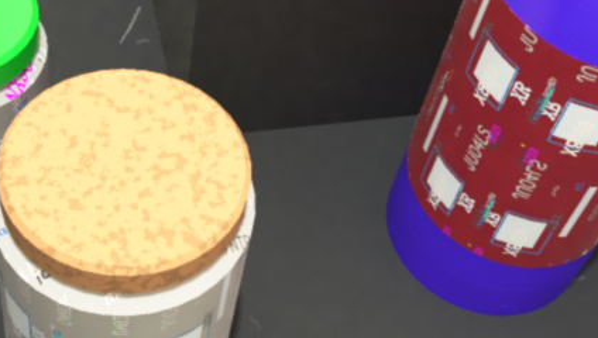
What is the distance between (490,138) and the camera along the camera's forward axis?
0.37 m

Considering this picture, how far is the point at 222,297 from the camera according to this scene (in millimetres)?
349

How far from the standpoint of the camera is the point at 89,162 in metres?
0.33

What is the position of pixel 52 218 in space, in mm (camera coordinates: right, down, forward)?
(-72, 15, 314)

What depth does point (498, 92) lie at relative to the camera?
1.171 ft

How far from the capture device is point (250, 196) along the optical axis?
35.2 cm

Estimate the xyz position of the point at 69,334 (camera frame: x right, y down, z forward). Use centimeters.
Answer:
(-7.2, 5.2, 33.6)

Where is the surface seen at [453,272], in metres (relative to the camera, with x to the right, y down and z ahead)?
(0.062, 0.042, 0.435)

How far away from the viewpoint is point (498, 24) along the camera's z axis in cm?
34.4

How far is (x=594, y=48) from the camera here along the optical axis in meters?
0.32

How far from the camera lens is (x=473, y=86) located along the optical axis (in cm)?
36.8

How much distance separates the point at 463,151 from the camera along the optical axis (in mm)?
388
